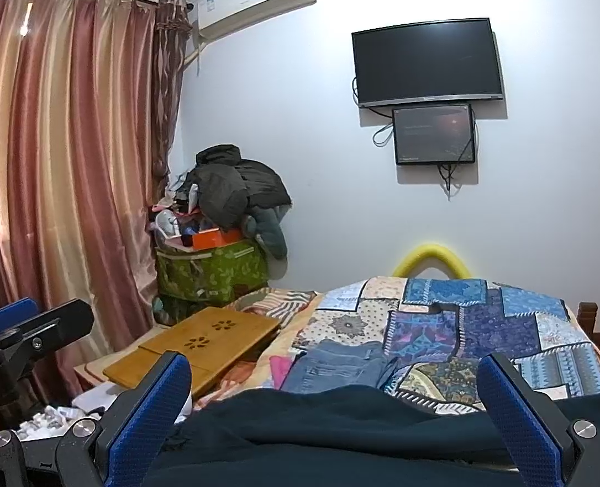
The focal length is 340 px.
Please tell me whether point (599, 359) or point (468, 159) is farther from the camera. point (468, 159)
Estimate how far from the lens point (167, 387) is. 0.09 meters
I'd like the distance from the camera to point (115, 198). 1.78 meters
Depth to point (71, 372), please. 1.35 meters
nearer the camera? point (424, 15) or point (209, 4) point (424, 15)
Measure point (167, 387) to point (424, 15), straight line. 1.91 meters
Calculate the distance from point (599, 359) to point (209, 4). 2.64 meters
